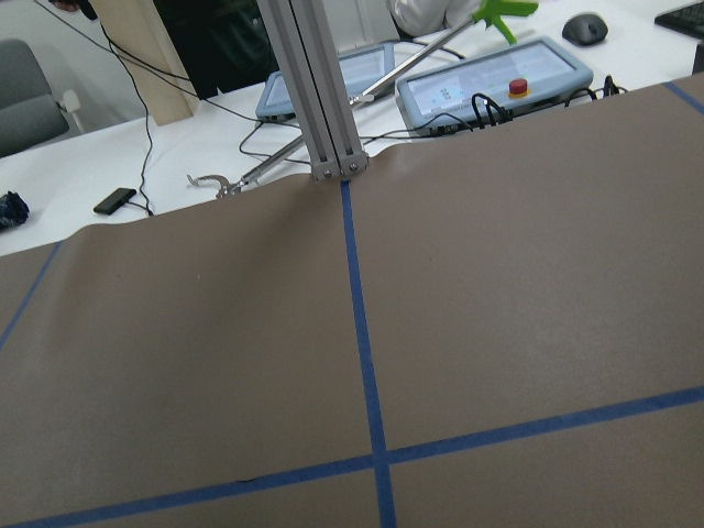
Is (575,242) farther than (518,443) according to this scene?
Yes

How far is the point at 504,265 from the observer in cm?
45.0

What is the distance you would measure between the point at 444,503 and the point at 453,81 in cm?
78.3

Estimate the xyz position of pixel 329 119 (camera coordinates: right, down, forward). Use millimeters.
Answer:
(-26, -163, 577)

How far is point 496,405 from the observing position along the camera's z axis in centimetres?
35.5

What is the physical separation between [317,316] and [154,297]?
19.8 cm

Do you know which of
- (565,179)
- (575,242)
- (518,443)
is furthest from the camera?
(565,179)

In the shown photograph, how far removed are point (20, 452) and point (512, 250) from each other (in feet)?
1.529

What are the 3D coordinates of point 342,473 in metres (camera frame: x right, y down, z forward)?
(-0.007, 0.145, 0.347)

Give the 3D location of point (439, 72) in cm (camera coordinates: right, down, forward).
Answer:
(16.6, -36.3, 96.7)

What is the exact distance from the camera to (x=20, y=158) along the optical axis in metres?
1.291

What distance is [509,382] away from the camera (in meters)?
0.365

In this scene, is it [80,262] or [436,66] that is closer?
[80,262]

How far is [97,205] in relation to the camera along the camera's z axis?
38.42 inches

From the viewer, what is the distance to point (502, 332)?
0.399m

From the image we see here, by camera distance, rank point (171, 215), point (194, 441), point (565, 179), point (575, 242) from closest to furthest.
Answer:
point (194, 441)
point (575, 242)
point (565, 179)
point (171, 215)

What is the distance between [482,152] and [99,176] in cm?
84.8

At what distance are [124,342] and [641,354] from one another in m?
0.455

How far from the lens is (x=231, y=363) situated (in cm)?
44.8

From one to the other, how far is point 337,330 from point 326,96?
27.0cm

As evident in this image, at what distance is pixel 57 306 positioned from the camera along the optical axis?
579mm

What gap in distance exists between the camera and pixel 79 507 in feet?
1.248

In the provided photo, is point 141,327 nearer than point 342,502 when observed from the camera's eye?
No
